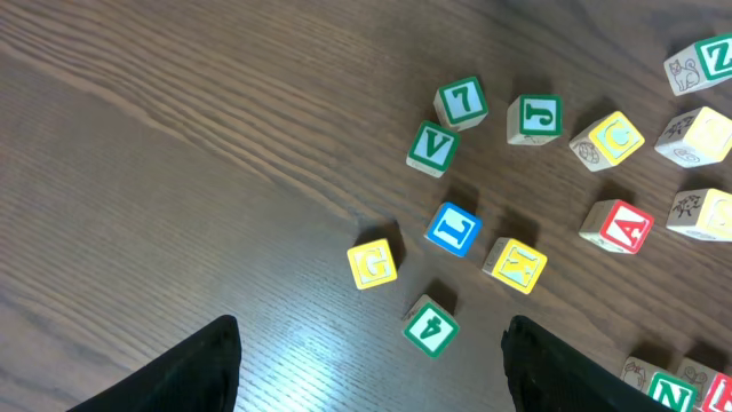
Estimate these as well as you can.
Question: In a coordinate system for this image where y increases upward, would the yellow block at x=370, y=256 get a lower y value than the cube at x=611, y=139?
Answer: yes

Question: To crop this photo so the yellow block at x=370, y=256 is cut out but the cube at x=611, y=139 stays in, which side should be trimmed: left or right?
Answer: left

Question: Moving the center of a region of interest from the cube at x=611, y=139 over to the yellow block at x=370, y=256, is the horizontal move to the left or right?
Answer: left

